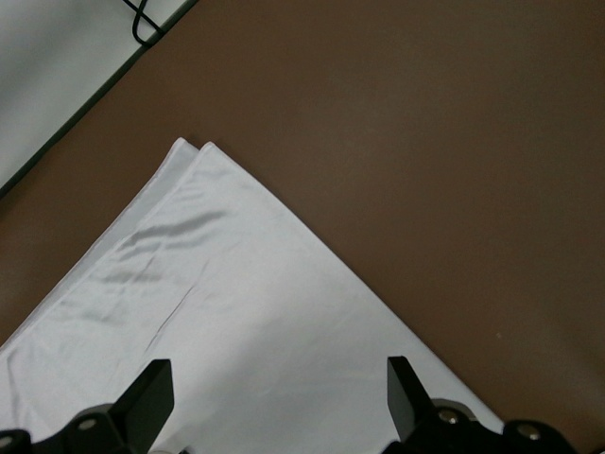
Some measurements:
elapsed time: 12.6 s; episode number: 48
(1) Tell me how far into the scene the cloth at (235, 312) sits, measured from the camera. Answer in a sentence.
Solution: Its depth is about 0.580 m.
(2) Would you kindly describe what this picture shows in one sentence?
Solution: A folded white cloth lies on a brown surface, with two black gripper fingers at the bottom edge and a pale area with a thin black cord in the top left corner.
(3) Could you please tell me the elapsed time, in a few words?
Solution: 12.6 seconds
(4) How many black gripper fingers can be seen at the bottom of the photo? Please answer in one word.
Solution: Two
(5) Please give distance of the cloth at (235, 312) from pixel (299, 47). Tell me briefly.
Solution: approx 0.427 m
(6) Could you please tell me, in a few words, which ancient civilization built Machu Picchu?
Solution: The Inca civilization
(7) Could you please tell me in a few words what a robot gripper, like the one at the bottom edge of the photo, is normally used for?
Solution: Grasping and moving objects
